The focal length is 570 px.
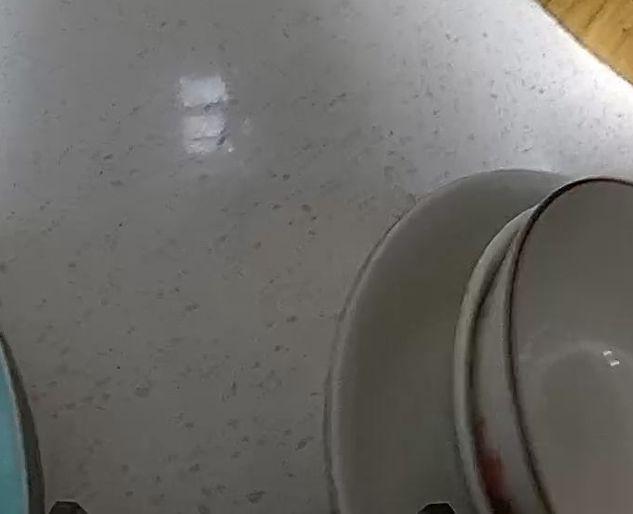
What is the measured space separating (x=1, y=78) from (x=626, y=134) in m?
0.322

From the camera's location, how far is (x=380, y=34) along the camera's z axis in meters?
0.287

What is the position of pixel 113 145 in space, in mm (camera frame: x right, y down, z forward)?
(-79, -47, 216)

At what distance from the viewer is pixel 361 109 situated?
0.840ft

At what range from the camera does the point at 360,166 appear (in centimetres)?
23.8

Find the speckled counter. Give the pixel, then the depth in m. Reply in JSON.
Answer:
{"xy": [193, 238], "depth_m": 0.203}

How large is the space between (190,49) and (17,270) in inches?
5.16

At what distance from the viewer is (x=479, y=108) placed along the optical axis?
0.276m

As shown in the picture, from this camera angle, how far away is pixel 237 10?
271 mm

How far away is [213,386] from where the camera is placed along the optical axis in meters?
0.180

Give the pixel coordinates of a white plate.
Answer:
(389, 404)

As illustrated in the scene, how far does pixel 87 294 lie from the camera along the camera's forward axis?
0.184m

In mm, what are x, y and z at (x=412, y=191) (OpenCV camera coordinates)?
(40, -28, 239)

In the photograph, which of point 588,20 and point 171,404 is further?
point 588,20

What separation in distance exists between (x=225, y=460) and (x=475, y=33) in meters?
0.271

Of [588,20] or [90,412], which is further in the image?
[588,20]

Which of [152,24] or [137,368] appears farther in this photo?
[152,24]

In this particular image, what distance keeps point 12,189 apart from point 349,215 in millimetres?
130

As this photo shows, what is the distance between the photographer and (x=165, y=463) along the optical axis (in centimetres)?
16.5
